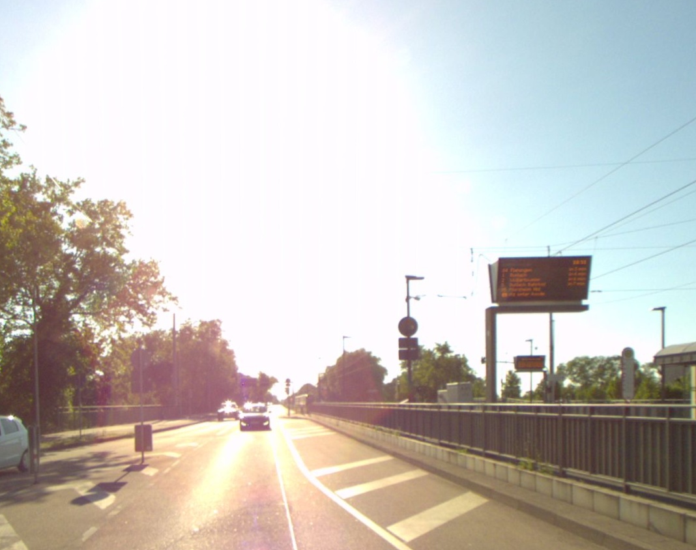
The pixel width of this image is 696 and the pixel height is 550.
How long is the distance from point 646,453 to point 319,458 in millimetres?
11356

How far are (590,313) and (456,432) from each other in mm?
3270

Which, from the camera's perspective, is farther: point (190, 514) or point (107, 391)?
point (107, 391)

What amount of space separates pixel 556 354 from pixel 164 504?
64065mm

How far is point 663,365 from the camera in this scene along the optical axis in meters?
23.0

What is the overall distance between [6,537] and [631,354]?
26.6 meters

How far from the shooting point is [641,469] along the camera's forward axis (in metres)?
6.37

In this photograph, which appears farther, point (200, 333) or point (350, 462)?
point (200, 333)

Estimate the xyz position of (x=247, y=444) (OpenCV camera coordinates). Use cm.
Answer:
(-378, 629, 2135)

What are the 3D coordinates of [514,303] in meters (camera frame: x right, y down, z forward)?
(2.86, 0.60, 11.34)

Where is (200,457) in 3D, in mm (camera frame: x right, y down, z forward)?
(-4477, 5419, 16862)

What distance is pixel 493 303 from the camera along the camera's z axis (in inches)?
451

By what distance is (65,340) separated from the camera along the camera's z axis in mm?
31396

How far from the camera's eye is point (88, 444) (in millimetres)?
22868

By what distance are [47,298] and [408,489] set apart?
28478mm

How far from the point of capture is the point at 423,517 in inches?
315

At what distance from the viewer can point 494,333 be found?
11172mm

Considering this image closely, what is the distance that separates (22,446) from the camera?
42.7 feet

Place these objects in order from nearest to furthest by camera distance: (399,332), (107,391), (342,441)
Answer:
(399,332)
(342,441)
(107,391)

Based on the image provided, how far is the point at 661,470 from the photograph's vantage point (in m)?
6.07

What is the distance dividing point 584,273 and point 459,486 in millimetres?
4345

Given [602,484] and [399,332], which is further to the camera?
[399,332]

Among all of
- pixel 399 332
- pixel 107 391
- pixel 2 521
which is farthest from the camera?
pixel 107 391
